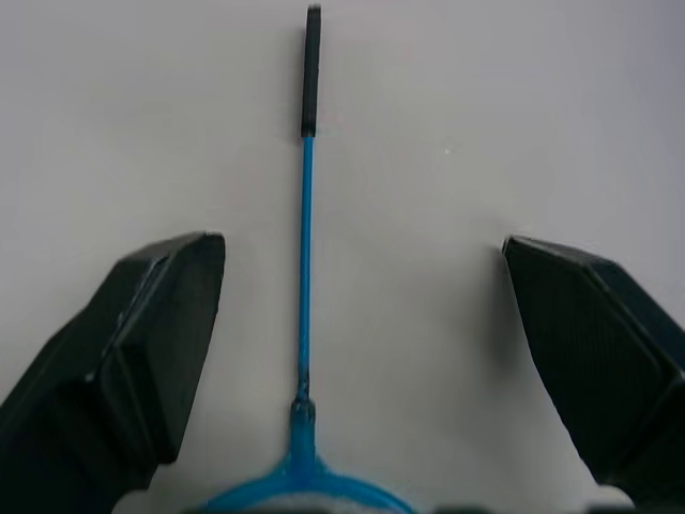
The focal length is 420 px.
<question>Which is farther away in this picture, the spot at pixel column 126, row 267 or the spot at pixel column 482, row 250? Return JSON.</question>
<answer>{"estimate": "spot at pixel column 482, row 250"}</answer>
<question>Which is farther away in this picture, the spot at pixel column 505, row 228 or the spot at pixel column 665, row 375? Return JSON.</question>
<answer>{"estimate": "spot at pixel column 505, row 228"}</answer>
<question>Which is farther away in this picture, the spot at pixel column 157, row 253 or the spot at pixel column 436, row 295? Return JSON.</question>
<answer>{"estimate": "spot at pixel column 436, row 295"}</answer>
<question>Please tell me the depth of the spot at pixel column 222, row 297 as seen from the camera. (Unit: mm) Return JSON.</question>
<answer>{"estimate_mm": 96}</answer>
